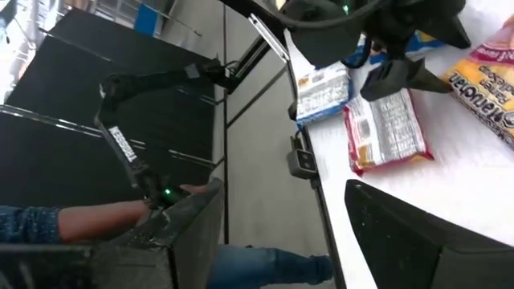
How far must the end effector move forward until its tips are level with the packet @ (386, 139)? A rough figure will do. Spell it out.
Two hundred thirty-three millimetres.
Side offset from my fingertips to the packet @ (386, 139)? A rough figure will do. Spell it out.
Right one hundred sixty-two millimetres.
